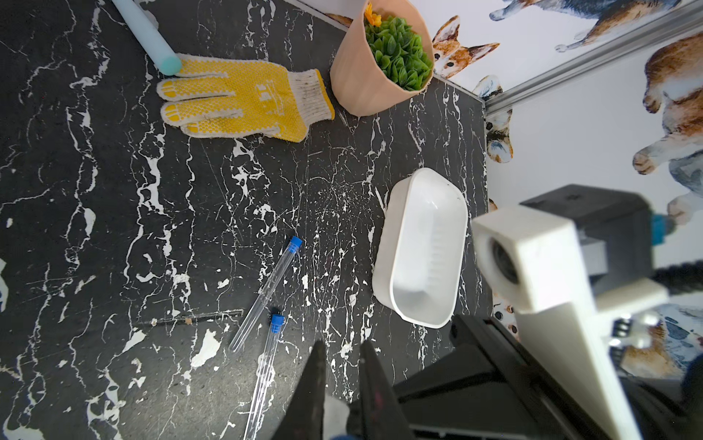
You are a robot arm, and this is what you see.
Which way would a fan aimed from the potted plant at the yellow glove push the air, right or left as seen by the camera?
Answer: Left.
If you subtract the horizontal image position of the potted plant from that of the light-blue trowel handle, measured from the left edge, is the result positive?
Answer: No.
Would someone who claims the yellow glove lies right of the image centre be mistaken?
Answer: Yes.
